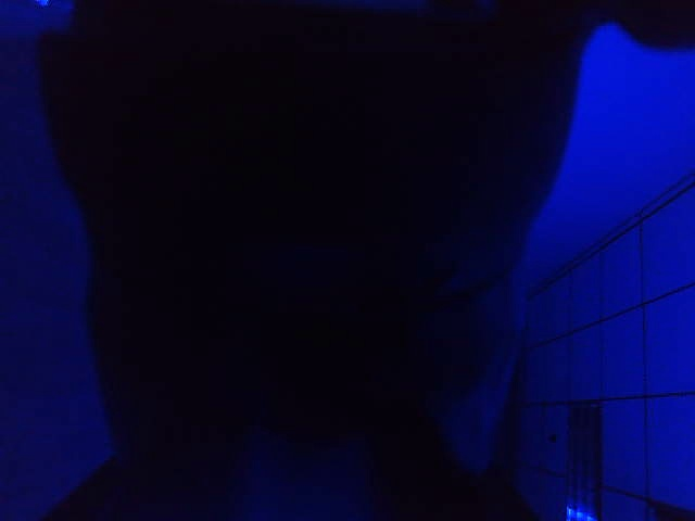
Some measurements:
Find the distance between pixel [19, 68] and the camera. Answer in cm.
Roughly 37.3 cm.
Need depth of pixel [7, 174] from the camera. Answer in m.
Roughly 0.375 m.
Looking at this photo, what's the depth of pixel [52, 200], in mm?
Roughly 430 mm.
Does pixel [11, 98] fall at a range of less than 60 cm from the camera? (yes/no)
Yes.
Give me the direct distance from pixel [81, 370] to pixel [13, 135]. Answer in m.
Roughly 0.245 m.
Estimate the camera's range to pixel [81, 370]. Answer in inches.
Roughly 19.9 in.
